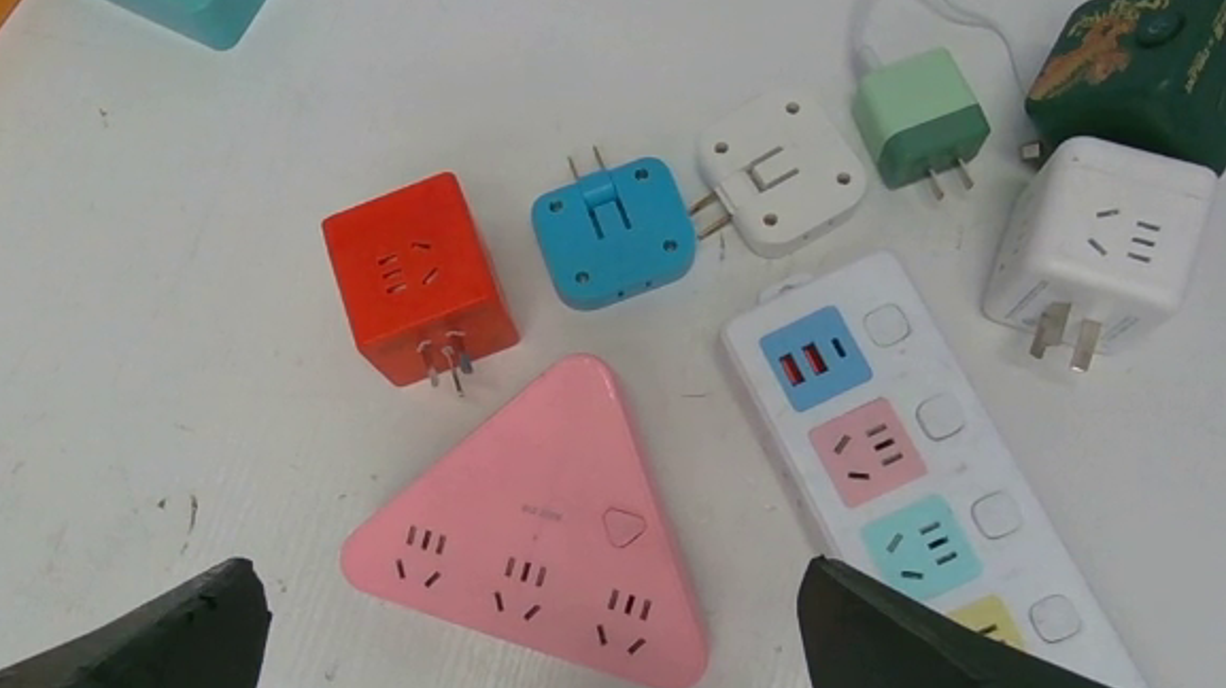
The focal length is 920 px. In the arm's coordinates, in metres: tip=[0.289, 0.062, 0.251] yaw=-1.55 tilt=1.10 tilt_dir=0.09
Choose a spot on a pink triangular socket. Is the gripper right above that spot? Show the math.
Pink triangular socket: at (519, 546)
Spot straight below the gripper: (614, 625)
Gap right in the picture ≈ -0.036 m
Gap up in the picture ≈ 0.030 m
Picture right, in the arm's axes = (cos(yaw), sin(yaw)) = (cos(-1.55), sin(-1.55)) = (0.021, -1.000)
Picture up, in the arm's axes = (-sin(yaw), cos(yaw)) = (1.000, 0.021)
Move = gap right * picture right + gap up * picture up = -0.036 * (0.021, -1.000) + 0.030 * (1.000, 0.021) = (0.029, 0.037) m
Target = tip + move = (0.289, 0.062) + (0.029, 0.037) = (0.318, 0.099) m
Length of the move = sqrt(0.029^2 + 0.037^2) = 0.047 m
Lined up (within 0.02 m)? 0.047 >= 0.02, so no
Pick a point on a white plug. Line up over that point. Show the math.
White plug: at (1114, 207)
Spot straight below the gripper: (614, 625)
Gap right in the picture ≈ 0.186 m
Gap up in the picture ≈ 0.146 m
Picture right, in the arm's axes = (cos(yaw), sin(yaw)) = (cos(-1.55), sin(-1.55)) = (0.021, -1.000)
Picture up, in the arm's axes = (-sin(yaw), cos(yaw)) = (1.000, 0.021)
Move = gap right * picture right + gap up * picture up = 0.186 * (0.021, -1.000) + 0.146 * (1.000, 0.021) = (0.150, -0.183) m
Target = tip + move = (0.289, 0.062) + (0.150, -0.183) = (0.439, -0.121) m
Length of the move = sqrt(0.150^2 + (-0.183)^2) = 0.237 m
Lined up before the move (within 0.02 m)? 0.237 >= 0.02, so no
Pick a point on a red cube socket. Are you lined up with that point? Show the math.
Red cube socket: at (432, 323)
Spot straight below the gripper: (614, 625)
Gap right in the picture ≈ -0.067 m
Gap up in the picture ≈ 0.114 m
Picture right, in the arm's axes = (cos(yaw), sin(yaw)) = (cos(-1.55), sin(-1.55)) = (0.021, -1.000)
Picture up, in the arm's axes = (-sin(yaw), cos(yaw)) = (1.000, 0.021)
Move = gap right * picture right + gap up * picture up = -0.067 * (0.021, -1.000) + 0.114 * (1.000, 0.021) = (0.113, 0.069) m
Target = tip + move = (0.289, 0.062) + (0.113, 0.069) = (0.402, 0.131) m
Length of the move = sqrt(0.113^2 + 0.069^2) = 0.132 m
Lined up (within 0.02 m)? 0.132 >= 0.02, so no
